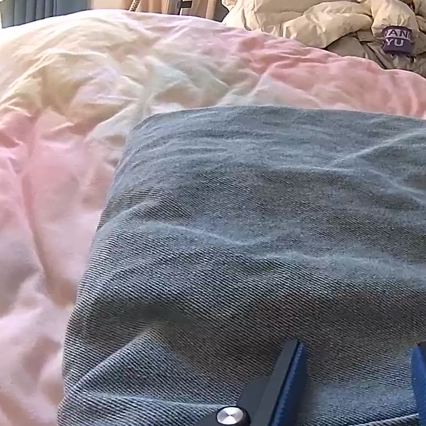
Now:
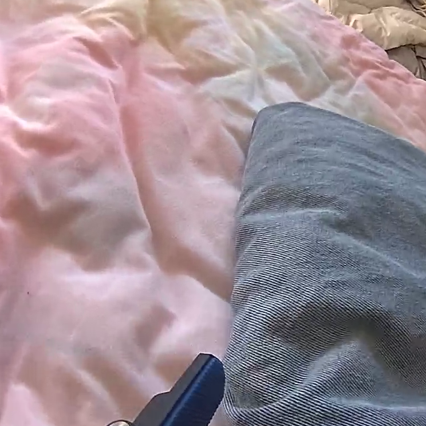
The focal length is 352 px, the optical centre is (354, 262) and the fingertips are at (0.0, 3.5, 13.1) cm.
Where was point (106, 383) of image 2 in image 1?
[3, 408]
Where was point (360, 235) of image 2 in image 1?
[174, 217]
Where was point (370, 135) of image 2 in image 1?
[225, 114]
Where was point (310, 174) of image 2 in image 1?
[138, 175]
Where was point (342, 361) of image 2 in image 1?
[122, 355]
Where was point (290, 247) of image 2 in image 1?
[98, 249]
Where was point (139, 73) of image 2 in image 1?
[35, 142]
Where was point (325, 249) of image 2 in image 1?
[124, 242]
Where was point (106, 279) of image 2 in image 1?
[5, 321]
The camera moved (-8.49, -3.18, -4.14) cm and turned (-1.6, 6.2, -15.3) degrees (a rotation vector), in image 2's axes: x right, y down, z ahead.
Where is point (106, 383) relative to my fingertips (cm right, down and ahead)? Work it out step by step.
Same point in image 1: (3, 408)
Lens distortion: too large to triangulate
Depth by eye ~ 11.4 cm
Right of the camera ~ -10.5 cm
Down from the camera ~ 5.1 cm
Offset = (right, down, depth) - fingertips = (-10.5, 5.1, 11.4) - (0.0, 3.5, 13.1) = (-10.5, 1.6, -1.7) cm
Between the fingers? no
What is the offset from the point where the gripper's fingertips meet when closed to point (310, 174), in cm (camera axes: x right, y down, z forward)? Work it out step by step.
Same point in image 1: (138, 175)
Lens distortion: too large to triangulate
Depth by eye ~ 17.6 cm
Right of the camera = (x - centre x) * depth / focal length = (310 - 354) * 17.6 / 352 = -2.2 cm
Down from the camera = (y - centre y) * depth / focal length = (174 - 262) * 17.6 / 352 = -4.4 cm
Offset = (right, down, depth) - fingertips = (-2.2, -4.4, 17.6) - (0.0, 3.5, 13.1) = (-2.2, -7.9, 4.5) cm
Between the fingers? no
